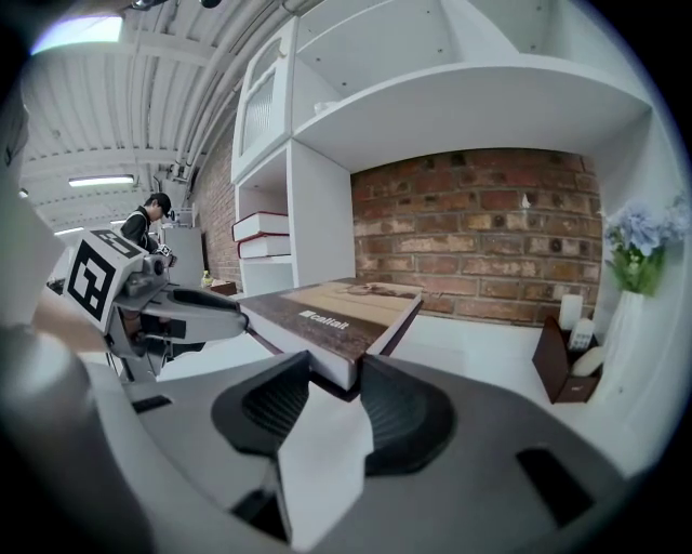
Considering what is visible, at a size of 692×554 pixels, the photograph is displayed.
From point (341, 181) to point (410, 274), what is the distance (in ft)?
1.100

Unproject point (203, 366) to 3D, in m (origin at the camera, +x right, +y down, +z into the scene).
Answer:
(-0.369, 0.246, 0.337)

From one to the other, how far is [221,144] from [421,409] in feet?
7.797

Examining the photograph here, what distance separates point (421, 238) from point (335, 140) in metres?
0.338

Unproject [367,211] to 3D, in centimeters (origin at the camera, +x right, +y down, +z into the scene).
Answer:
(9.5, -21.7, 52.1)

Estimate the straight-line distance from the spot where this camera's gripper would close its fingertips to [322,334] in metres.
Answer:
0.014

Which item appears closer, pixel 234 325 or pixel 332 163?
pixel 234 325

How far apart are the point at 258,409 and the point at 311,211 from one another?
33.7cm

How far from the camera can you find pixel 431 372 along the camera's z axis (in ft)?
0.232

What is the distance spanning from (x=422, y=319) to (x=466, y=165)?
0.439 metres

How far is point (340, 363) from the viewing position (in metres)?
0.097

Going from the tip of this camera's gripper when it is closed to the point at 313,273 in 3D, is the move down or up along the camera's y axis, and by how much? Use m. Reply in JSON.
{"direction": "up", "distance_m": 0.060}

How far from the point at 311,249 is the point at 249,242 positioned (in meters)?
0.196

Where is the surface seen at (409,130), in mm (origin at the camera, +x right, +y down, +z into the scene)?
(140, -290, 245)

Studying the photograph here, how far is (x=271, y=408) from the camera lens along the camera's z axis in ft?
0.219

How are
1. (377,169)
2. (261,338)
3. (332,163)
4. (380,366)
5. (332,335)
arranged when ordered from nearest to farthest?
(380,366)
(332,335)
(261,338)
(332,163)
(377,169)

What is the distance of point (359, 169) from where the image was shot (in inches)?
16.91

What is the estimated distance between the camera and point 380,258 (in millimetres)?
524

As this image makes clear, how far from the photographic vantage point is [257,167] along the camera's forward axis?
342 millimetres

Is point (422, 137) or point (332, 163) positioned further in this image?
point (332, 163)

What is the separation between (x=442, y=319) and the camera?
0.372m

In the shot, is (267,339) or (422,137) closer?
(267,339)

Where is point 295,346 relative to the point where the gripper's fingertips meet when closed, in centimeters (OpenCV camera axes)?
(-2.5, 0.0, 0.9)

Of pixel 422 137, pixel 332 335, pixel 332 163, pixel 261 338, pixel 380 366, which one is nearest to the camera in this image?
pixel 380 366

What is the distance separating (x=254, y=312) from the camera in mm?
143

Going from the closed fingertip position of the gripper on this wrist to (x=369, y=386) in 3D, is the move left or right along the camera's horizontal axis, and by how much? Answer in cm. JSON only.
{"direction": "right", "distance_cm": 2.6}

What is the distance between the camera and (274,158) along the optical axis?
1.007 feet
